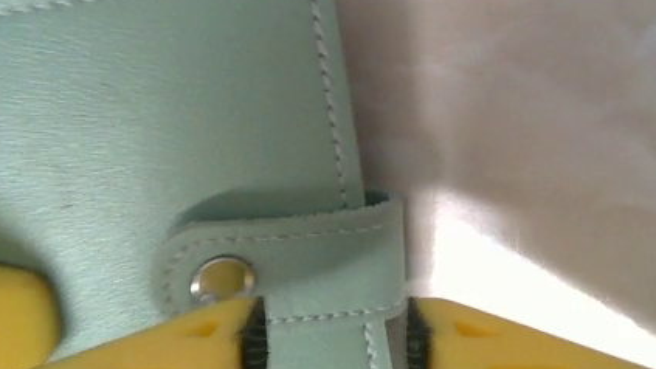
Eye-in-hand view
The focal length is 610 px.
Q: After exchanging the two side halves of this picture, would the left half contain the metal snap?
A: no
Q: Measuring sideways from the metal snap, which edge of the frame, right or left, could a ruler reach in the shortest distance?
A: left
